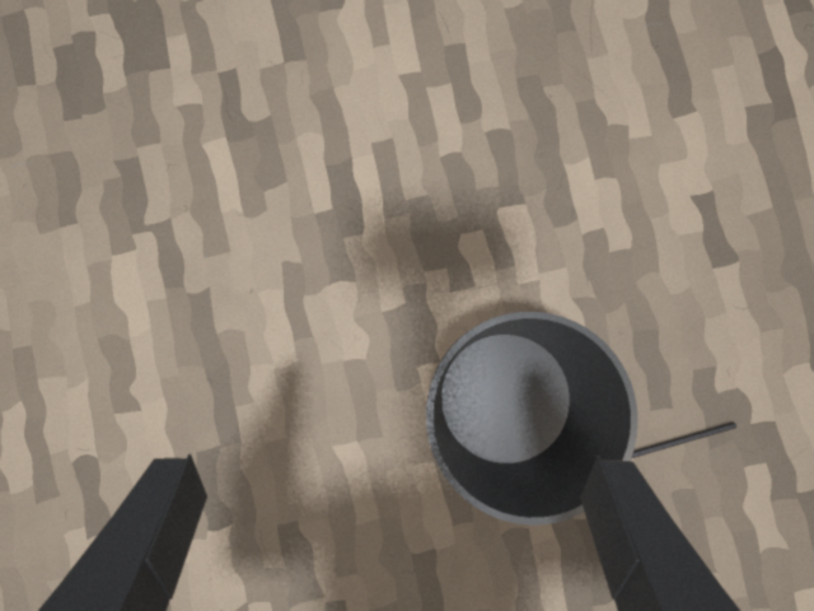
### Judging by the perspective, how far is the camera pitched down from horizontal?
~86°.

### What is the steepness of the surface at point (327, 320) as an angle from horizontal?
~0°.

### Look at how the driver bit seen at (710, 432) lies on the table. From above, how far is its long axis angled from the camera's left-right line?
~16°.

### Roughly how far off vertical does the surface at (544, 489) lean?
~6°.

